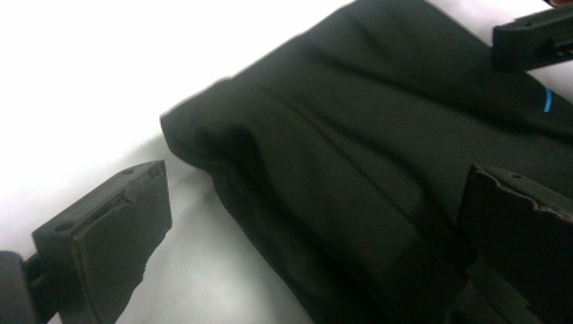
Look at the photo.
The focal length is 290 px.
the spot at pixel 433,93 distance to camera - 159 mm
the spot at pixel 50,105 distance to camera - 109 mm
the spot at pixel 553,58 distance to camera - 128 mm
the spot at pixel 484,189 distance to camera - 79 mm
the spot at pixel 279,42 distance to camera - 153 mm
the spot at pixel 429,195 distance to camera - 116 mm
